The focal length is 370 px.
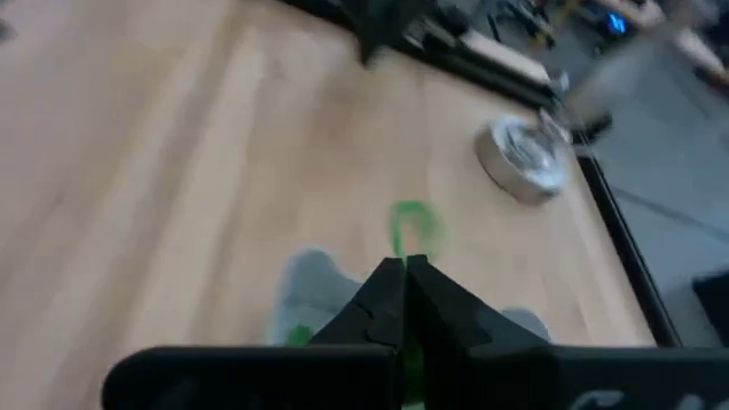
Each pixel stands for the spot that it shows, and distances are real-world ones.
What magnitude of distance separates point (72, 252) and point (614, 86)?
493 millimetres

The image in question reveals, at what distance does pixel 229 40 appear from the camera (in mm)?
400

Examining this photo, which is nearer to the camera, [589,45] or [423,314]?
[423,314]

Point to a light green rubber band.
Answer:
(410, 229)

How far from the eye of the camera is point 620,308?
43.5 cm

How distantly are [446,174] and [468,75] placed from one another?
0.223 meters

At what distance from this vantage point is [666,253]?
2.280 meters

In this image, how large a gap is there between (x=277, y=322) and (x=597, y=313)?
1.185 ft

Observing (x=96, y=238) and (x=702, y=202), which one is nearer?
(x=96, y=238)

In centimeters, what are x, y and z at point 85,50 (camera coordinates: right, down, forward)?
(-23.9, -13.2, 31.6)

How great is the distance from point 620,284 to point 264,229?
1.452 ft

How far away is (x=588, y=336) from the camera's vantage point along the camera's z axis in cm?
38.7

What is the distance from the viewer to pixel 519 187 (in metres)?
0.458

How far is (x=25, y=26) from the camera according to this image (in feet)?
0.999

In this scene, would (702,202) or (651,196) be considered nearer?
(651,196)

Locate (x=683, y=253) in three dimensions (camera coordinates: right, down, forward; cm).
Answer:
(207.6, 31.7, 237.9)

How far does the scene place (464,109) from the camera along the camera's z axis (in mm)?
529

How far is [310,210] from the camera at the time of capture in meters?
0.326
